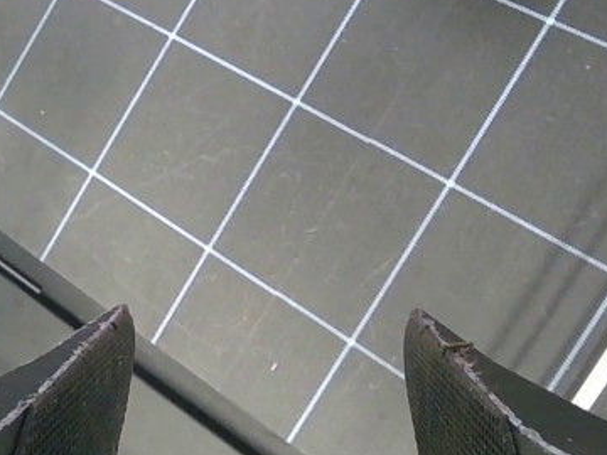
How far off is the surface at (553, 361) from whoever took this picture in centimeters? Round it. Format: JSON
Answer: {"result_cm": 36}
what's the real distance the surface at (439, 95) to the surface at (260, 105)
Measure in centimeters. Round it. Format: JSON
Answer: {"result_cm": 11}
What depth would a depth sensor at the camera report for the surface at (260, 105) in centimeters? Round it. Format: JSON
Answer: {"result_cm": 42}
